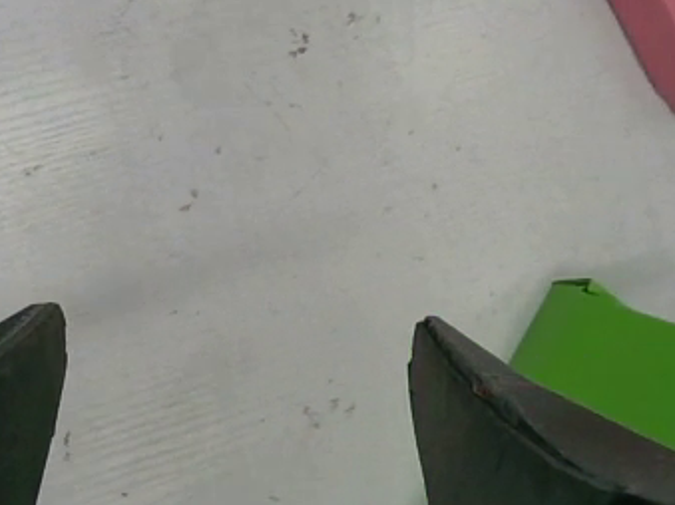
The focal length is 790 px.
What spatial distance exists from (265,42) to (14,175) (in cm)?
11.1

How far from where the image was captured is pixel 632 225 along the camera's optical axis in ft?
1.247

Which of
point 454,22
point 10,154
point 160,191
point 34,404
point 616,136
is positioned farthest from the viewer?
point 616,136

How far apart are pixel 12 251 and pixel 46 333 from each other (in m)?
0.156

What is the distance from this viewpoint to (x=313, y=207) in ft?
1.047

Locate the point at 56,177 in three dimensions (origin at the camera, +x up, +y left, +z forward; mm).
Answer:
(28, 104, 280)

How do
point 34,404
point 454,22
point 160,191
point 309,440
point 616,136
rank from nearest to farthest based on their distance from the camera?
point 34,404
point 160,191
point 309,440
point 454,22
point 616,136

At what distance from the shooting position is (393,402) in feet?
1.095

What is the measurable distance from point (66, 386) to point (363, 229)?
0.133 meters

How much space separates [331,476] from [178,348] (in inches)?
3.30

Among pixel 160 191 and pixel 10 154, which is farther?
pixel 160 191

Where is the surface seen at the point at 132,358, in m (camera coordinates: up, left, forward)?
(-0.040, 0.078, 0.291)

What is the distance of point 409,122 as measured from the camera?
33.5cm

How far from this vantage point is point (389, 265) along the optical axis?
0.332 meters

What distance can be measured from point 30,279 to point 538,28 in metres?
0.244

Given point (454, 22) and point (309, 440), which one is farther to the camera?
point (454, 22)

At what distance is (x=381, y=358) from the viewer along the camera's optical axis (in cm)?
33.1

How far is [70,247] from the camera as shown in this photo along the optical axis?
0.927ft

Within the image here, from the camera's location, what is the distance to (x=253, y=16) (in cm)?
30.9

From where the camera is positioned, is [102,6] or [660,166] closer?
[102,6]

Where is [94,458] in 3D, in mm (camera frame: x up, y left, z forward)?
(-77, 91, 286)

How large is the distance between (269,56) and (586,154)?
0.511 feet

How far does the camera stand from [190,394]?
0.985 feet
